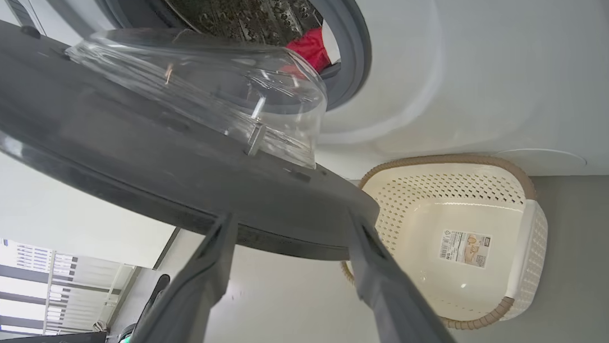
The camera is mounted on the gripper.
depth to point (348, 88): 37 cm
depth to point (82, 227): 192 cm
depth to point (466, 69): 25 cm
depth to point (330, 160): 64 cm
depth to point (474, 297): 45 cm
